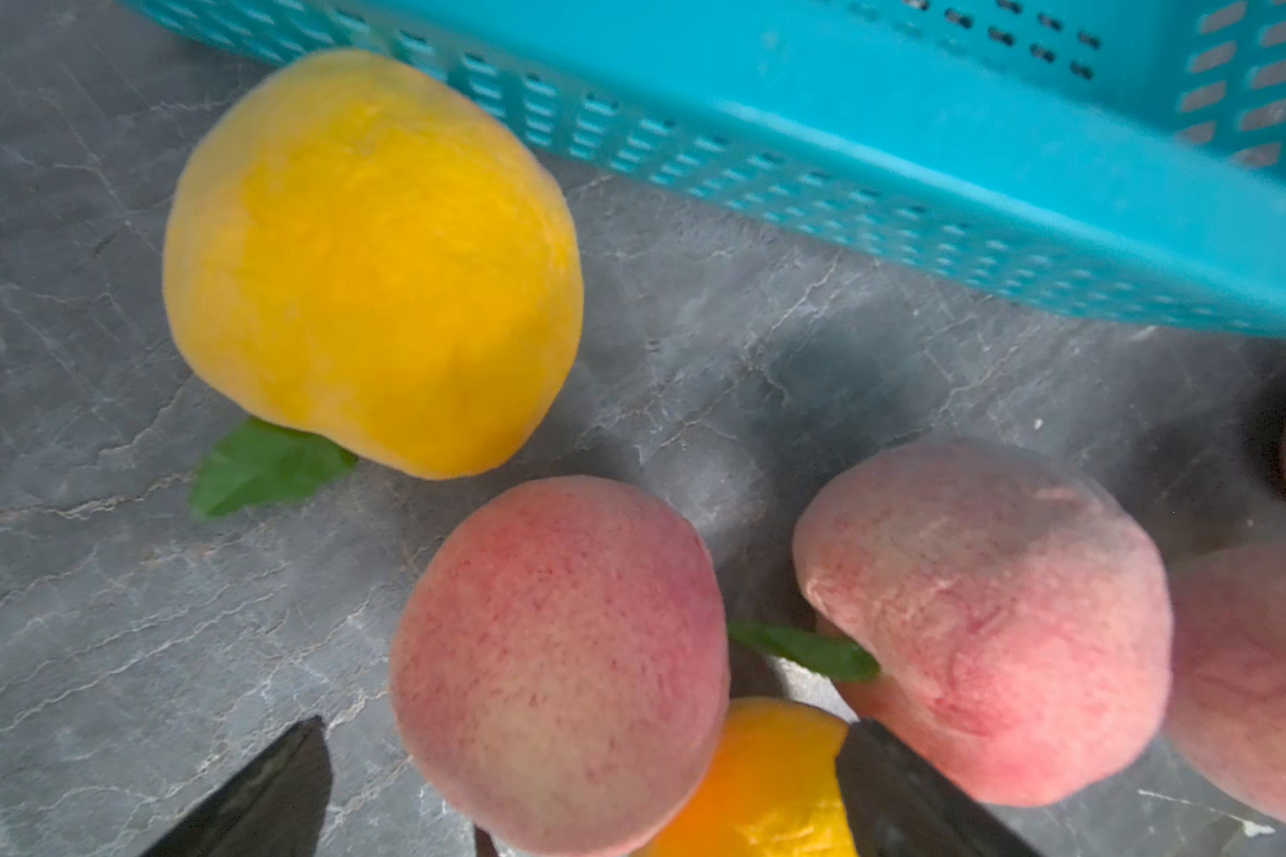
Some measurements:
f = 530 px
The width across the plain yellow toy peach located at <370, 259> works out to 72 mm.
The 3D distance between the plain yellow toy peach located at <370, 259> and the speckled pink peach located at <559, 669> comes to 68 mm.
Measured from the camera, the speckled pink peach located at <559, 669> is 88 mm away.
